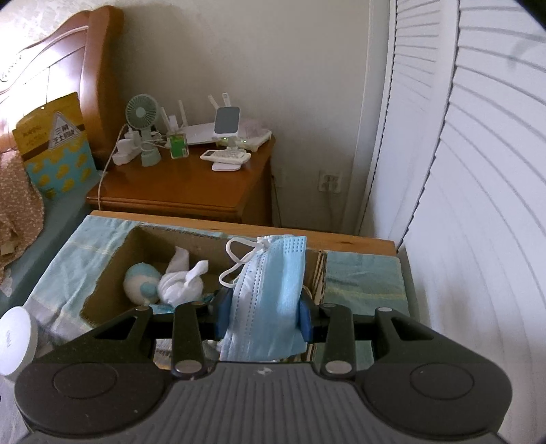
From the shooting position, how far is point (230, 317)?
4.88 inches

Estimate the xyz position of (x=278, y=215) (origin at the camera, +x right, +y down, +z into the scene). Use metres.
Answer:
(0.047, -0.080, 1.048)

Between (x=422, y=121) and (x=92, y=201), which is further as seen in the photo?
(x=92, y=201)

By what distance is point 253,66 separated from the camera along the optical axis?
66.0 cm

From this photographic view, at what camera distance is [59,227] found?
0.533 m

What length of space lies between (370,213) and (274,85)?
20.11 inches

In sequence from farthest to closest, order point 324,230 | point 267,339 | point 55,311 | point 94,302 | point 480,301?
1. point 324,230
2. point 55,311
3. point 94,302
4. point 480,301
5. point 267,339

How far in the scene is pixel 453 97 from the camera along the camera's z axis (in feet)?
0.660

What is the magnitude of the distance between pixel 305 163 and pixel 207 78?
1.492 feet

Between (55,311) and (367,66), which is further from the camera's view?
(367,66)

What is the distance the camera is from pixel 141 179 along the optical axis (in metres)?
0.620

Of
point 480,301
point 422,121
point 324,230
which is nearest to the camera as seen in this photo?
point 480,301

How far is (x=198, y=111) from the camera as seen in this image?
78.7 cm

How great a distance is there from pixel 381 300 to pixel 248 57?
2.450ft

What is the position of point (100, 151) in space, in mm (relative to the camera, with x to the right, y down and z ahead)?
(-566, -283, 694)

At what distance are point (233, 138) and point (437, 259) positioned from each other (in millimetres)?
582

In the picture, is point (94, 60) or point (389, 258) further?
point (94, 60)

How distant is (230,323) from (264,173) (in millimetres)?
646

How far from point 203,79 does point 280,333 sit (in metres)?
0.839

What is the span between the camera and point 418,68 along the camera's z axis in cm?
34.5

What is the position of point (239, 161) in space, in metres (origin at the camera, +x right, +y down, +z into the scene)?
(-0.067, -0.181, 0.606)

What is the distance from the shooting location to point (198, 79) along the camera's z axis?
0.710 metres

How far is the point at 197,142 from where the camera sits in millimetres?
711
